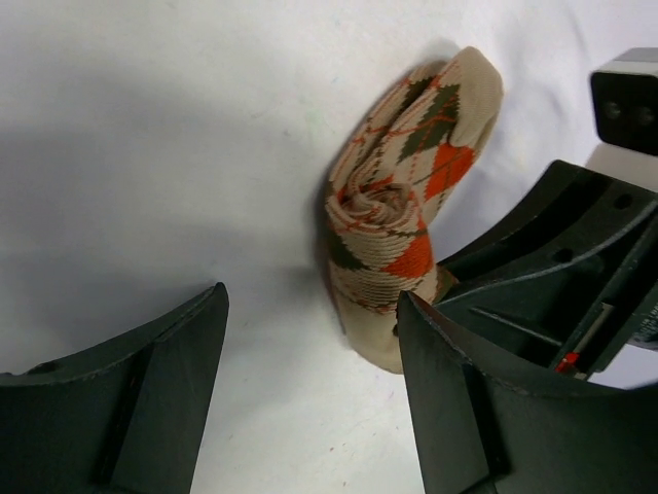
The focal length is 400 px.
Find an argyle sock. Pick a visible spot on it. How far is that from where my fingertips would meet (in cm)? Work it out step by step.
Where the fingertips would meet: pixel (311, 297), depth ≈ 14.9 cm
Argyle sock: pixel (422, 138), depth ≈ 19.3 cm
Forward = object depth − fingertip depth = 19.3 − 14.9 = 4.4 cm
Right of the fingertips ≈ 5.1 cm
Down from the fingertips ≈ -7.1 cm
Distance = √(forward² + right² + down²) = √(4.4² + 5.1² + (-7.1)²) = 9.8 cm
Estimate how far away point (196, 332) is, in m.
0.116
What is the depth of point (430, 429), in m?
0.102
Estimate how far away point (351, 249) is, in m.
0.163
